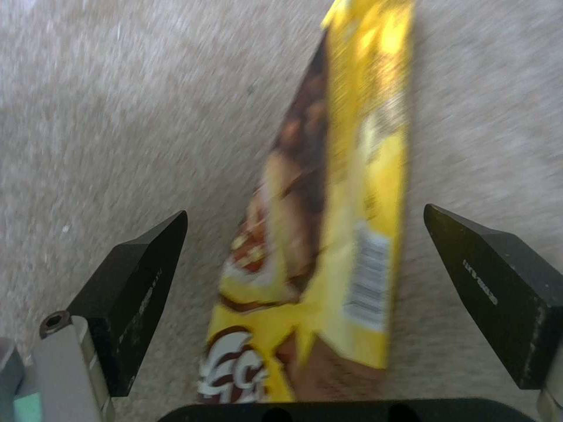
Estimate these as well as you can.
Q1. I want to know how far the surface at <468, 375> is from the yellow snack wrapper at <328, 234>.
A1. 8.0 centimetres

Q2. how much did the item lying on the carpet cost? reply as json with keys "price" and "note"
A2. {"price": null, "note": "can't tell the price from the photo"}

Q3. What's farther from the viewpoint: the surface at <402, 22> or the yellow snack wrapper at <328, 234>?
A3. the surface at <402, 22>

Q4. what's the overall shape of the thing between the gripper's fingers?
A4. long and narrow, tapering toward the top

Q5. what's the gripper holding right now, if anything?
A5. nothing, the jaws are open

